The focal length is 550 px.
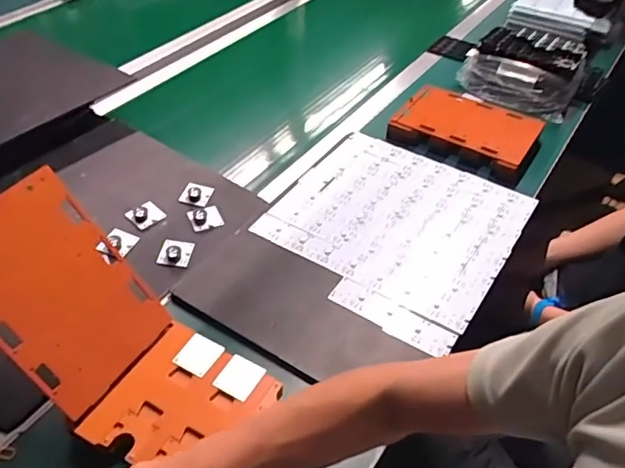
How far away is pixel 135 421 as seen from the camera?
603 millimetres

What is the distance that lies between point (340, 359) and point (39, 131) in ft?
2.095

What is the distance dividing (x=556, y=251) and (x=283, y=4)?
904 mm

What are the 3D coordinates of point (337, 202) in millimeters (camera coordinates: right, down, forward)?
(40, -51, 887)

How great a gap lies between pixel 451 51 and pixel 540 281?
1.759 feet

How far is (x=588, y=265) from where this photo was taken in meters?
0.972

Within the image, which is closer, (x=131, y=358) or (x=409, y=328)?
(x=131, y=358)

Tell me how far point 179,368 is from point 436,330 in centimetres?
32.5

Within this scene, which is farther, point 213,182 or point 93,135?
point 93,135

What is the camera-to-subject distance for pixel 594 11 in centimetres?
69.1

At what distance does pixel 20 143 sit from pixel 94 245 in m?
0.400

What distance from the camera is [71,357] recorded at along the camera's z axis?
59.6 centimetres

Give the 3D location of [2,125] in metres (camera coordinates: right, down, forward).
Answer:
(-0.504, -0.177, 0.897)

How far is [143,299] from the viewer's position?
26.09 inches

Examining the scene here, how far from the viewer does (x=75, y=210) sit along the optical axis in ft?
2.008

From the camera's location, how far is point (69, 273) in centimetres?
60.5

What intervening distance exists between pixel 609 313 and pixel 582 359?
32 mm

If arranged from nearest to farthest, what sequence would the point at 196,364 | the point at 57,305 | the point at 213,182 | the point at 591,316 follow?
the point at 591,316, the point at 57,305, the point at 196,364, the point at 213,182

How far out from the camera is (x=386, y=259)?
2.619 feet

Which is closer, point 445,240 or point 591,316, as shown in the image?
point 591,316

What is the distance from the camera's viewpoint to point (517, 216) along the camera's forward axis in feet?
2.782

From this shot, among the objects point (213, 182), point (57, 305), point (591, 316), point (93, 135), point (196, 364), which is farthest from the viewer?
point (93, 135)

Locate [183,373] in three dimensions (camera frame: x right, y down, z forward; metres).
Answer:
(-0.151, 0.164, 0.648)
